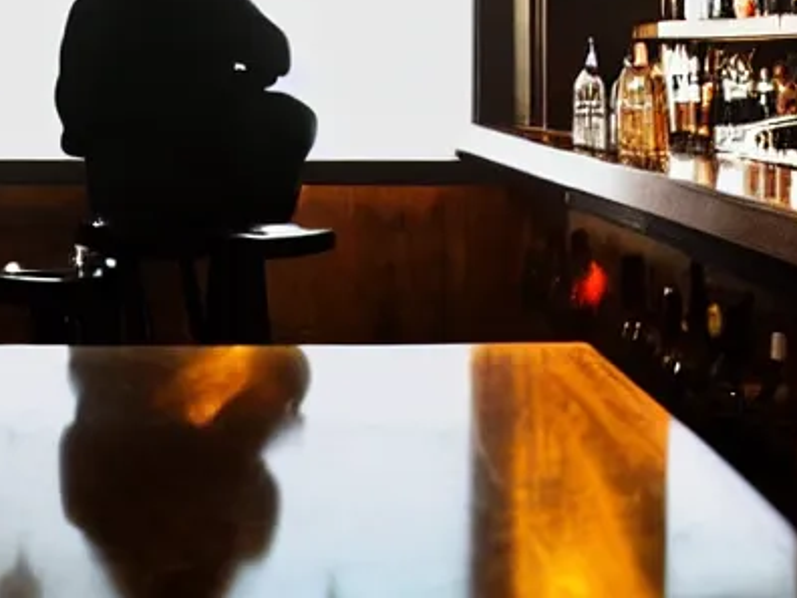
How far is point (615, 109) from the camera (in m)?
3.882
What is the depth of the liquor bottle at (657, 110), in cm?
363.3
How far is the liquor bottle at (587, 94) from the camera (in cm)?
402.3
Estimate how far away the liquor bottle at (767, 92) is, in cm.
392.7
